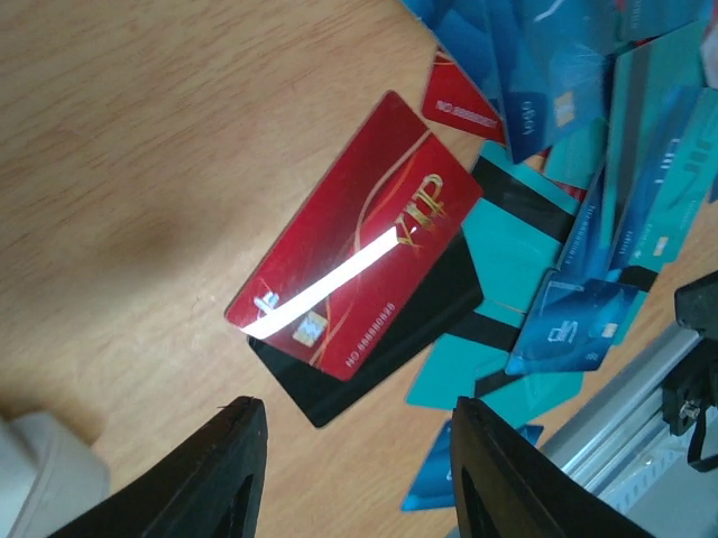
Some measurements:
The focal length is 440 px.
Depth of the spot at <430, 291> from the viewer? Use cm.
16.6 centimetres
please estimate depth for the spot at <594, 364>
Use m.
0.248 metres
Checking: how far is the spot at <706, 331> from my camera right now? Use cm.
15.0 centimetres
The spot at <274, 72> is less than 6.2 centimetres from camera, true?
no
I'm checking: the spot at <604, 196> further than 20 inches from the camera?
no
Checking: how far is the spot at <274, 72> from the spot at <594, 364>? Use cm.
23.3 centimetres
